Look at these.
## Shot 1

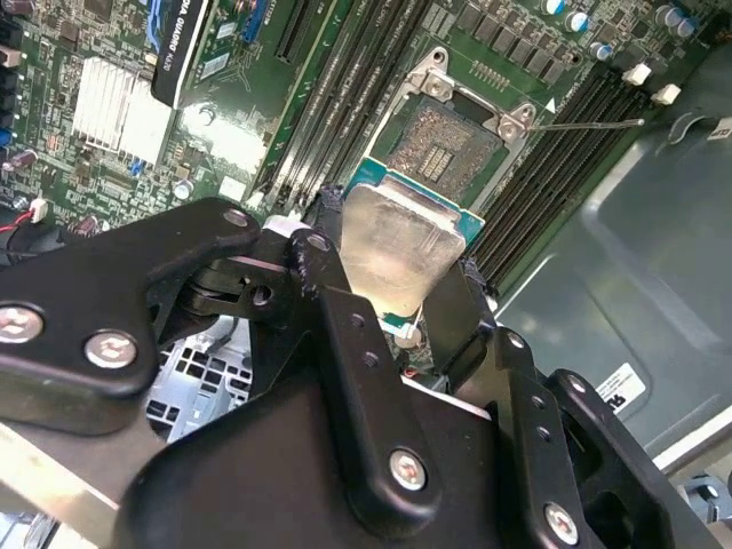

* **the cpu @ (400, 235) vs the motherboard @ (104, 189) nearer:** the cpu
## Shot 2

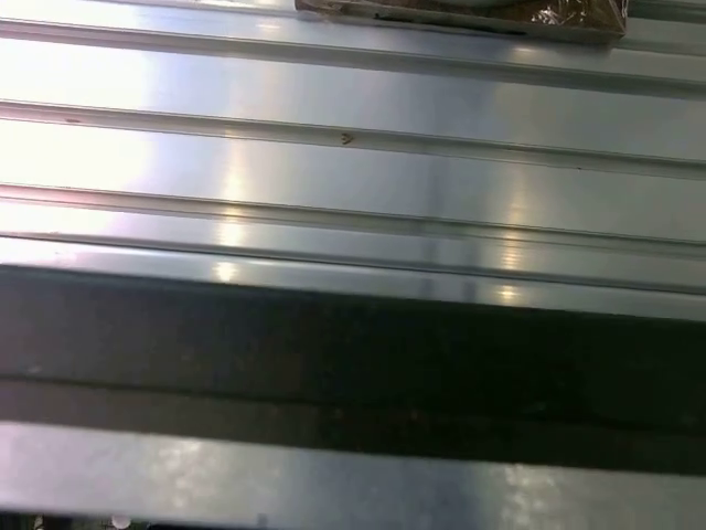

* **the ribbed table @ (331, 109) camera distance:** 0.214 metres
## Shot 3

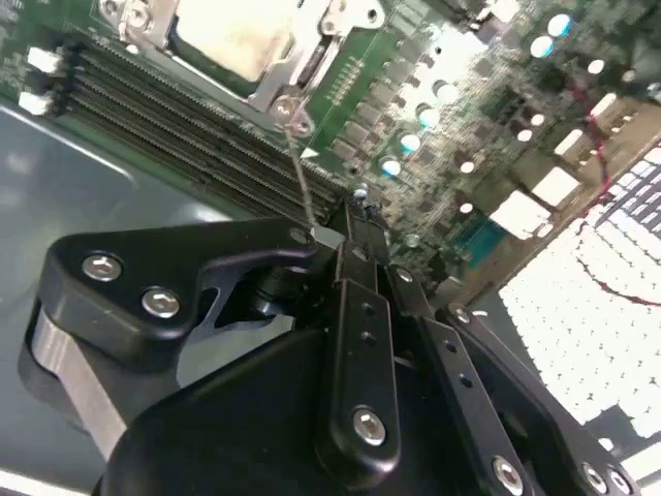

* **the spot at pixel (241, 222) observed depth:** 0.103 metres
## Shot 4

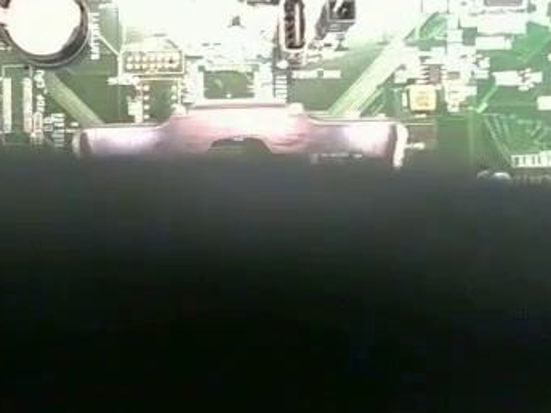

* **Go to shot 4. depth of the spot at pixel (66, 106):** 0.166 metres
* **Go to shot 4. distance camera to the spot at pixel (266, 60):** 0.170 metres
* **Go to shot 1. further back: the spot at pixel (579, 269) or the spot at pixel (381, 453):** the spot at pixel (579, 269)
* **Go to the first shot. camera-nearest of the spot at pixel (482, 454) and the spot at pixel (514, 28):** the spot at pixel (482, 454)
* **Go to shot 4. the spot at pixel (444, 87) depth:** 0.174 metres
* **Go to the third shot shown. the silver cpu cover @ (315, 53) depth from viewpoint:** 0.174 metres
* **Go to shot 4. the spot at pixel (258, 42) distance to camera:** 0.170 metres
